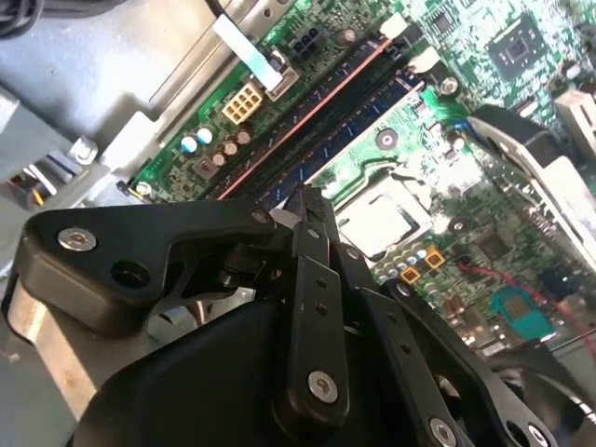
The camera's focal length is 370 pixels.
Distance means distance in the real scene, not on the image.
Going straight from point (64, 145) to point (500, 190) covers 247 millimetres.
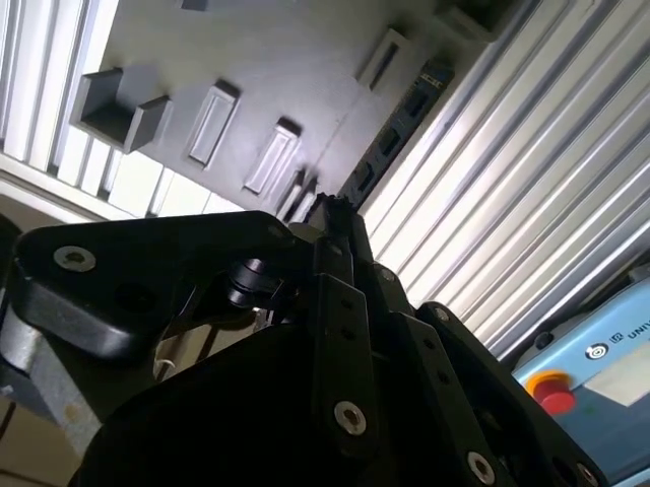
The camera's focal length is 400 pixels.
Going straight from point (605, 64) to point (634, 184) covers 93 millimetres.
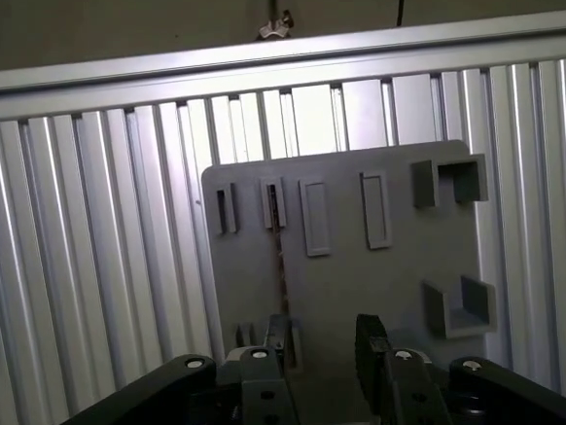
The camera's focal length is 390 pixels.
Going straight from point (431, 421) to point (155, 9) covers 1206 millimetres.
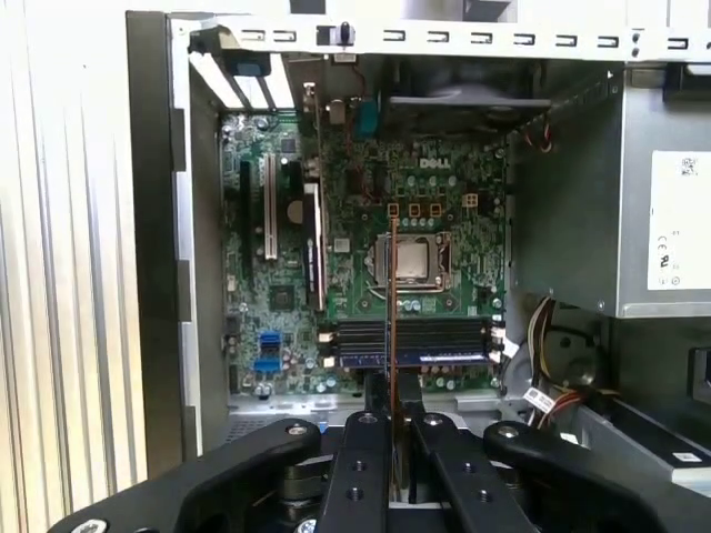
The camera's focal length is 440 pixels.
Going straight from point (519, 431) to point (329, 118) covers 295 millimetres.
